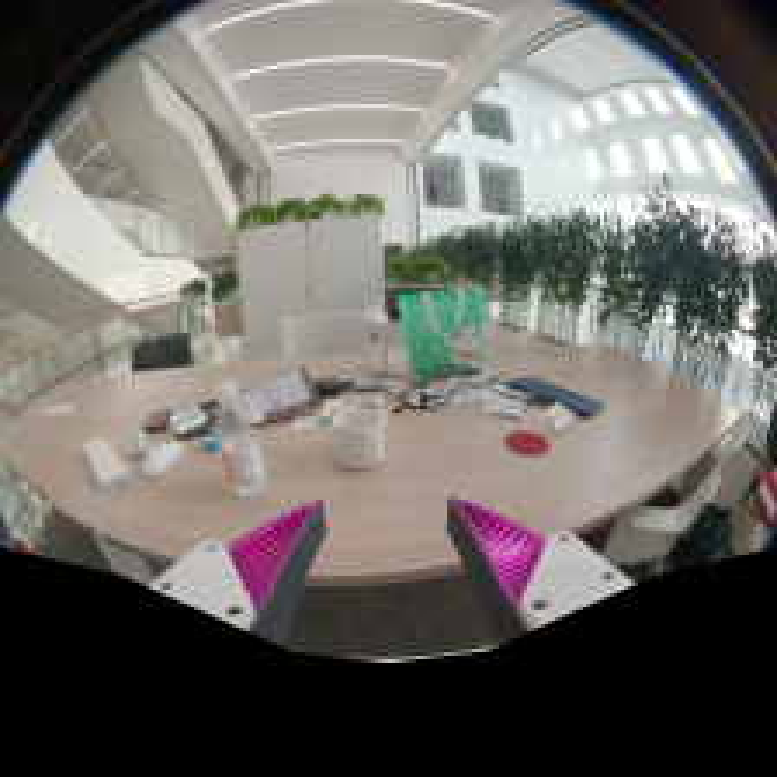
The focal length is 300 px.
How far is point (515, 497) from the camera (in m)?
0.389
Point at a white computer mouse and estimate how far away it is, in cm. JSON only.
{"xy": [164, 456], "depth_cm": 44.3}
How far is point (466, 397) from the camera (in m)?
0.736
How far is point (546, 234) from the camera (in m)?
2.592
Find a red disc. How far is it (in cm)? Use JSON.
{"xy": [528, 442], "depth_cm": 53.1}
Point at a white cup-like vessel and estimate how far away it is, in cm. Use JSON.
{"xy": [359, 435], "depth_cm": 45.4}
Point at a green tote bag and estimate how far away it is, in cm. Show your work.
Location: (442, 331)
Opposite edges: (405, 334), (484, 328)
Size in pixels = √((484 - 405)² + (334 - 328)²) = 79 px
Real size ≈ 23.5 cm
Distance = focal length × real size / size in pixels = 300 × 23.5 / 79 = 89.2 cm
